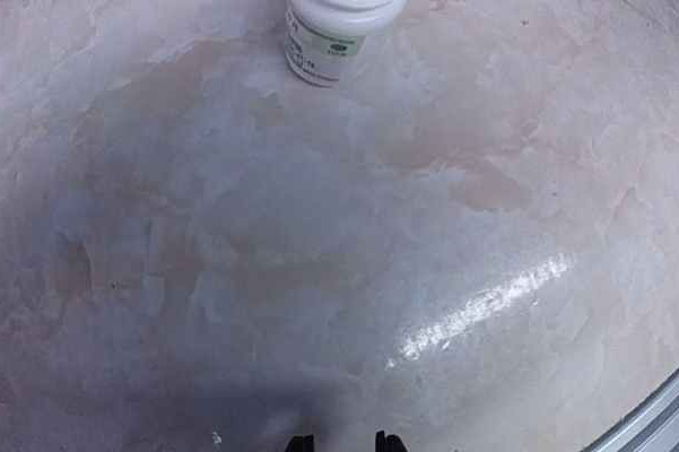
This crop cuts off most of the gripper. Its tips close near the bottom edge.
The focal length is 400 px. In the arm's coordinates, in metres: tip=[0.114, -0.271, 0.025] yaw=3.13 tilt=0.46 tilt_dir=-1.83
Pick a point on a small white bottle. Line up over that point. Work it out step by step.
Small white bottle: at (337, 20)
Where the gripper would land: (336, 420)
Gap right in the image ≈ -0.001 m
Gap up in the image ≈ 0.104 m
Image right, in the arm's axes = (cos(yaw), sin(yaw)) = (cos(3.13), sin(3.13)) = (-1.000, 0.012)
Image up, in the arm's axes = (-sin(yaw), cos(yaw)) = (-0.012, -1.000)
Move = gap right × image right + gap up × image up = -0.001 × (-1.000, 0.012) + 0.104 × (-0.012, -1.000) = (0.000, -0.104) m
Goal = tip + move = (0.114, -0.271) + (0.000, -0.104) = (0.114, -0.375) m
Distance to move = √(0.000² + (-0.104)²) = 0.104 m
Lined up to begin with (within 0.02 m)? 0.104 ≥ 0.02, so no
